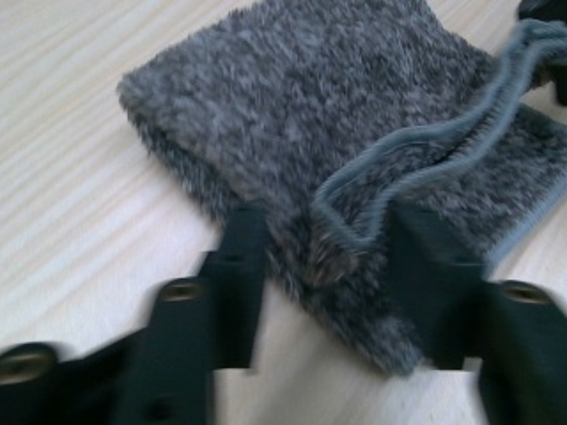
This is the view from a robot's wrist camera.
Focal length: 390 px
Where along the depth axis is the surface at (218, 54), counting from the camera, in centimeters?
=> 16.0
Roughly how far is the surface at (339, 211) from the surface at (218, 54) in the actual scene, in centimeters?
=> 8.3
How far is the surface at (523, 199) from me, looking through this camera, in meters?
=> 0.153
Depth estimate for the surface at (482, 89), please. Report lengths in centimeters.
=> 15.8
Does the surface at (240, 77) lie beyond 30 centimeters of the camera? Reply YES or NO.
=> NO.
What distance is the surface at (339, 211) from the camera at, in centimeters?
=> 13.8
